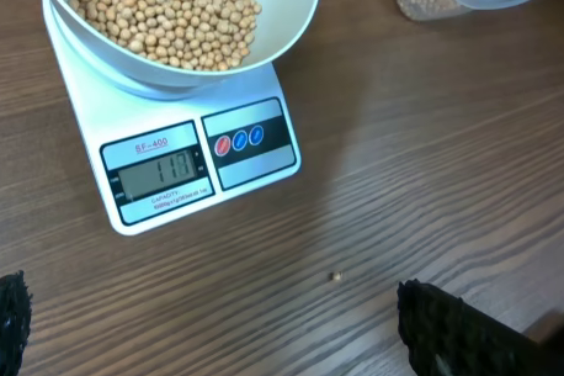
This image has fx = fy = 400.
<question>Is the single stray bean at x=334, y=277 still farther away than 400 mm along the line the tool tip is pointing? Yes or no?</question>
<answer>No.</answer>
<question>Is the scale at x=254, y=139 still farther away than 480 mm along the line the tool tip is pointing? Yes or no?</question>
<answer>No.</answer>
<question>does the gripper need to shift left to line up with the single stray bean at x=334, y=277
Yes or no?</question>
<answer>No.</answer>
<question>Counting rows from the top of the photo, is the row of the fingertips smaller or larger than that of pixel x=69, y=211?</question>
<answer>Larger.</answer>
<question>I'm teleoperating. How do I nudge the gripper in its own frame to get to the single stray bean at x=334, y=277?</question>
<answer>89 mm right, then 157 mm down, then 177 mm forward.</answer>
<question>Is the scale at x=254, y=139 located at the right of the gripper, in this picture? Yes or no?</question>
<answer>Yes.</answer>
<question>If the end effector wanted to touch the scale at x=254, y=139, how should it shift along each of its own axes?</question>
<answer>22 mm right, then 47 mm down, then 205 mm forward.</answer>
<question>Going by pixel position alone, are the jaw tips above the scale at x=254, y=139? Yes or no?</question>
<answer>No.</answer>
